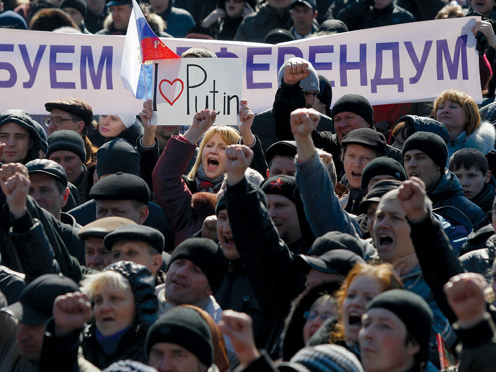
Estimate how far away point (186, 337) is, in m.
7.496
